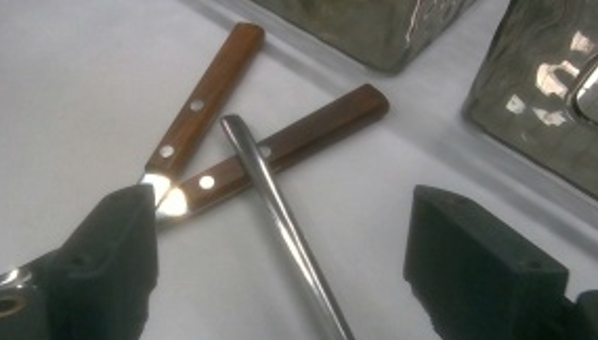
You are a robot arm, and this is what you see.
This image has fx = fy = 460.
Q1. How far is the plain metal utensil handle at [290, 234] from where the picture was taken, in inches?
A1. Estimated at 7 inches.

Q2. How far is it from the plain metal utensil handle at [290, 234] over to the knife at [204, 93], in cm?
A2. Roughly 8 centimeters.

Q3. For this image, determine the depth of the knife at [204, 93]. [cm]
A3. Roughly 20 centimeters.

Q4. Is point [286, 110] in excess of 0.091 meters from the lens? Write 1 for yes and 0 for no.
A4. 1

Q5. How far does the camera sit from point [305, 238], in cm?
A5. The camera is 18 centimeters from point [305, 238].

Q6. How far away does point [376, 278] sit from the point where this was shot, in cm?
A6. That's 17 centimeters.

